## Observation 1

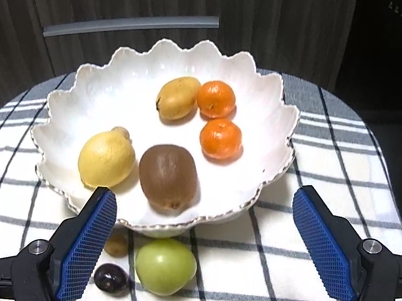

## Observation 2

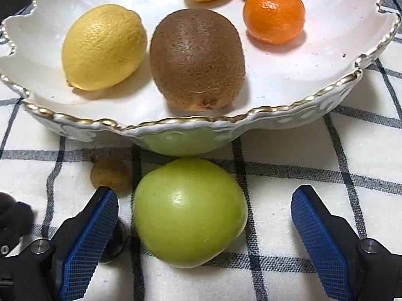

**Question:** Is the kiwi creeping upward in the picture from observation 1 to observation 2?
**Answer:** yes

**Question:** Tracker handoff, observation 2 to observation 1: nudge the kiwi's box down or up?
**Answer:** down

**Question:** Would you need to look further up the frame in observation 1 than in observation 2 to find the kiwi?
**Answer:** no

